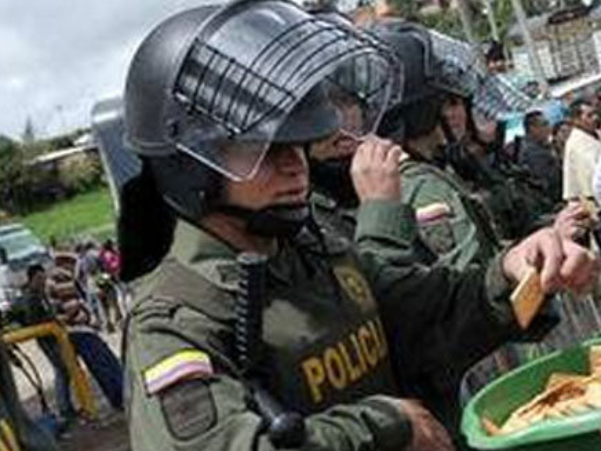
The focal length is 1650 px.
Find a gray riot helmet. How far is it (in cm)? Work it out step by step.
Position in the image: (246, 93)
Opposite edges: (126, 135), (381, 48)
Size in pixels = √((381 − 126)² + (135 − 48)²) = 269 px
Physical size ≈ 35.6 cm
Distance = focal length × physical size / size in pixels = 1650 × 35.6 / 269 = 218.4 cm
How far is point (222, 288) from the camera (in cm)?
205.9
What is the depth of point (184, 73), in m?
2.170
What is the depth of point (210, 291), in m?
2.052
